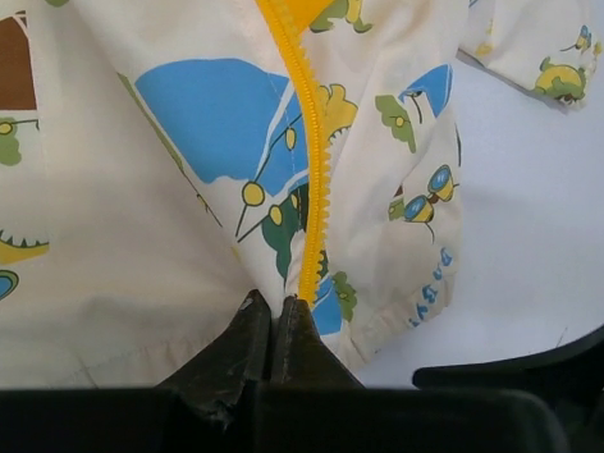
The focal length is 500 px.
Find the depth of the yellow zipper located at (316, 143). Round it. approx. 0.15 m
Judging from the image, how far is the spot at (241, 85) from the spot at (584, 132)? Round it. approx. 0.49 m
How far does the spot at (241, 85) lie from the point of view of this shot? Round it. approx. 0.14 m
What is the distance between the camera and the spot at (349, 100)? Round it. approx. 0.26 m
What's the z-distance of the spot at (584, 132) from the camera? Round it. approx. 0.52 m
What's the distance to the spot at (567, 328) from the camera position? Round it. approx. 0.52 m
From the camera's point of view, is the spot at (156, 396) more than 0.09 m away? no
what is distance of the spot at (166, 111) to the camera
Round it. approx. 0.14 m
